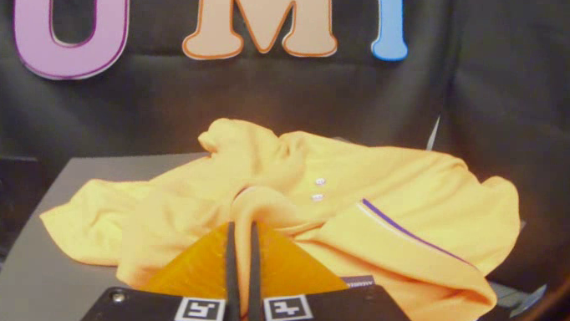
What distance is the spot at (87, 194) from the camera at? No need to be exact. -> 169 millimeters.
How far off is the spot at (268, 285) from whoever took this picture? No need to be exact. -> Roughly 92 millimeters from the viewpoint.
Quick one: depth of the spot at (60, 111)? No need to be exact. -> Roughly 396 millimeters from the viewpoint.
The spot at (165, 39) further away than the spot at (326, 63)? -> nope
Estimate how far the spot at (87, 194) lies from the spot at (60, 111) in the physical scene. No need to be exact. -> Roughly 388 millimeters.
